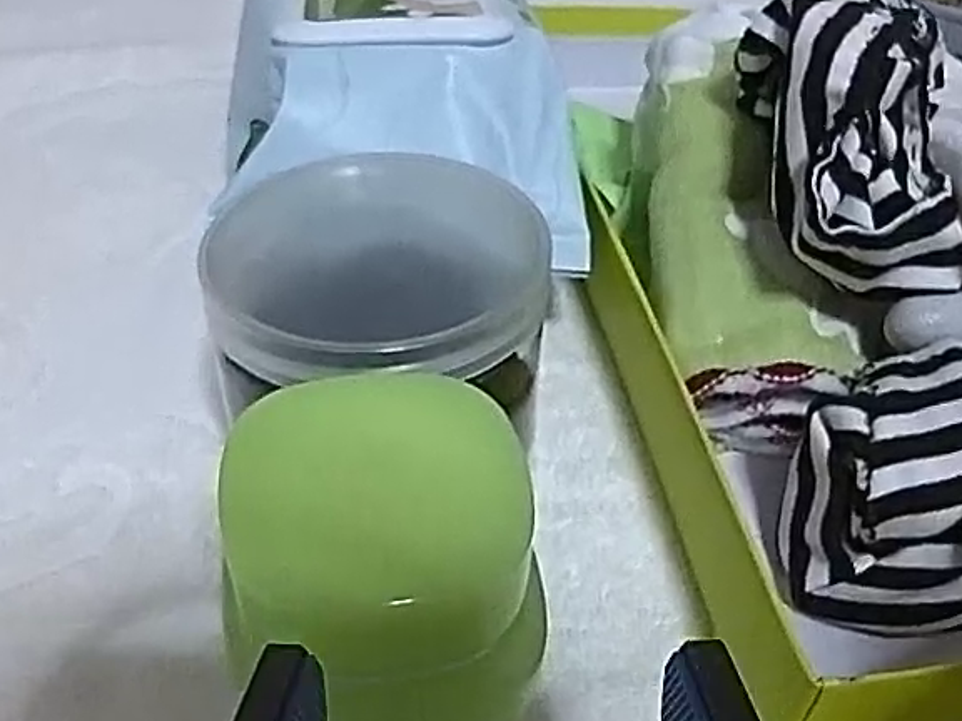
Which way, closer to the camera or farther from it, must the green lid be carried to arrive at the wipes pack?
farther
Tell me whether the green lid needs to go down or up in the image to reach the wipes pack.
up
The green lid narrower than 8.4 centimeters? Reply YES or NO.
YES
